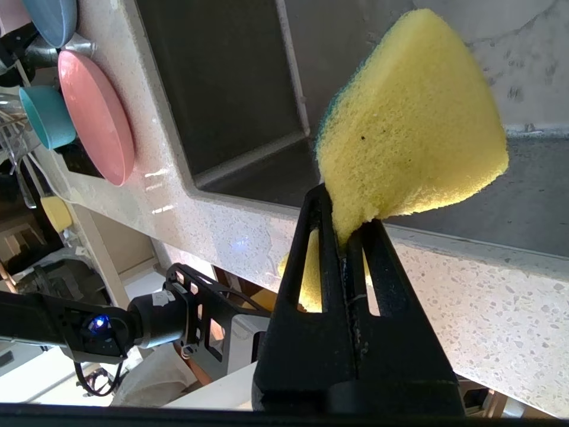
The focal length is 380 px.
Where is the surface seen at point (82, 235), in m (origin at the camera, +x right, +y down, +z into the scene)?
(-0.669, 0.072, 1.284)

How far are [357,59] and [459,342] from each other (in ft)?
1.23

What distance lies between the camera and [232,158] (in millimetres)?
539

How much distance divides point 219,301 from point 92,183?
454 millimetres

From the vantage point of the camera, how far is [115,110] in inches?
20.72

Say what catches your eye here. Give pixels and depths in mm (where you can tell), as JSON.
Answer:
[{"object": "teal bowl", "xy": [47, 115], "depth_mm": 688}, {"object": "yellow sponge", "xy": [411, 124]}, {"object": "salmon-pink plate", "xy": [98, 115], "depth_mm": 574}]

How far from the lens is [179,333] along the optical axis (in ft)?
2.17

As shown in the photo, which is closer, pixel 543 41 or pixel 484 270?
pixel 484 270

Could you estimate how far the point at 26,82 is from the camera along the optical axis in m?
0.95

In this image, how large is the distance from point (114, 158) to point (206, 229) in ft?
0.73

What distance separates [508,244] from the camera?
0.22 meters

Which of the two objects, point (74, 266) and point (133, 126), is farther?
point (74, 266)

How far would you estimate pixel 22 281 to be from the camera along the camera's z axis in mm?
1284

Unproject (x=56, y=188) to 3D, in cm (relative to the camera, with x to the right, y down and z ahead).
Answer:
(-73.4, -7.9, 125.0)

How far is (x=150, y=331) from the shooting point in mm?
627

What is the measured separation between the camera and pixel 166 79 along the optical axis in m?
0.47

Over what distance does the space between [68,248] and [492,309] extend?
1.48 meters

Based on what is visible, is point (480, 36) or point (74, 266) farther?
point (74, 266)
